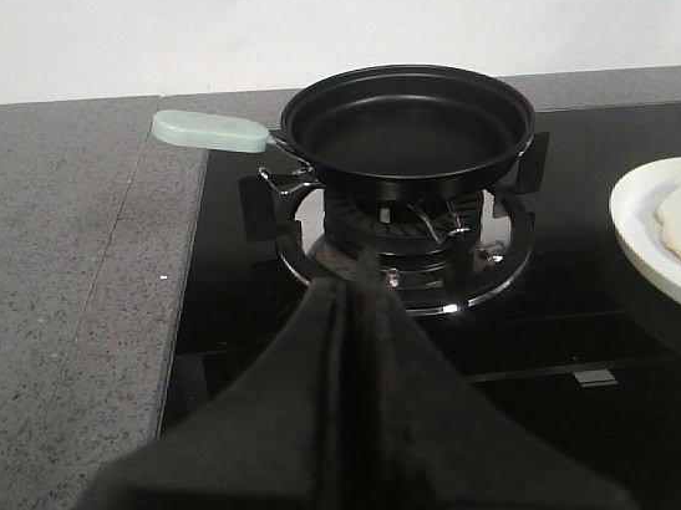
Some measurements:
Please compare the plate @ (636, 195) and the pale green handle @ (177, 127) and say which is nearer to the camera. Use a full sentence.
Answer:
In this photo, of the plate @ (636, 195) and the pale green handle @ (177, 127), the one closer to the camera is the pale green handle.
Tell me the actual length of the pale green handle @ (177, 127). [m] Use a full sentence.
Answer:
Lengthwise, the pale green handle @ (177, 127) comes in at around 0.064 m.
I want to know how far the pale green handle @ (177, 127) is from the plate @ (636, 195). [m] Use a full sentence.
Answer:
Between the pale green handle @ (177, 127) and the plate @ (636, 195), the distance is 0.323 m.
